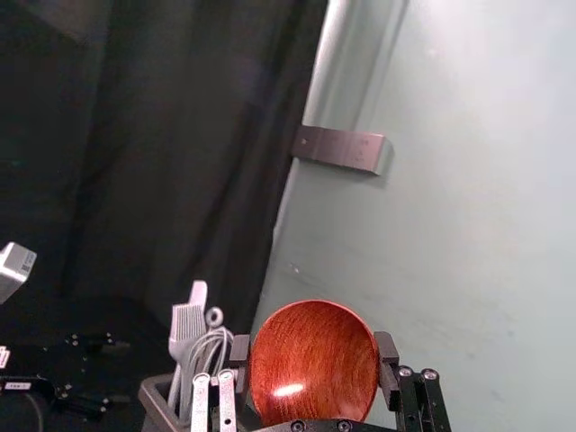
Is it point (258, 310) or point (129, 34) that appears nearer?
point (129, 34)

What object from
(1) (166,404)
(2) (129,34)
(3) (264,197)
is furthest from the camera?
(3) (264,197)

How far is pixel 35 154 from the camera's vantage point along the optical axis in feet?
2.318

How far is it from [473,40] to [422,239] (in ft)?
1.423

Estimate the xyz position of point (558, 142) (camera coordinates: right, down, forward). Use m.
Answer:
(0.482, -0.132, 0.624)

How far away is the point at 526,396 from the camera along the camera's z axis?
61.2 centimetres

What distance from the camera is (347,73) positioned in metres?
0.937

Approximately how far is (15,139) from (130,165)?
0.215m

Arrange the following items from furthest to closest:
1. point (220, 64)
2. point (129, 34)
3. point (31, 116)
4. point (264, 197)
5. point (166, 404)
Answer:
1. point (264, 197)
2. point (220, 64)
3. point (129, 34)
4. point (31, 116)
5. point (166, 404)

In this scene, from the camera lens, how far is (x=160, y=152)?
0.847 m

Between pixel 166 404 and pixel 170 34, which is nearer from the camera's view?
pixel 166 404

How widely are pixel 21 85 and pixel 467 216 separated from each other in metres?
0.903

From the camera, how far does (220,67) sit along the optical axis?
86.0cm

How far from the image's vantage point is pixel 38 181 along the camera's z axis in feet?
2.366

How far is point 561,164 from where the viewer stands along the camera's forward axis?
61.9cm

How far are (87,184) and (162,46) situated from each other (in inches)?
13.74

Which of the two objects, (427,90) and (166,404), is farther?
(427,90)

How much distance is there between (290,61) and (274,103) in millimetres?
118

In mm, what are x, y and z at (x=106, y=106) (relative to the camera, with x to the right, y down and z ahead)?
(-389, -238, 758)

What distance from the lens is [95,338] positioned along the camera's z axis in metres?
0.445

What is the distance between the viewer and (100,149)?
30.62 inches

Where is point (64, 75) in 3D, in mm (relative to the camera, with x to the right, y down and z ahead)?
(-443, -282, 697)

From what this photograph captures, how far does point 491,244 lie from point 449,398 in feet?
1.024
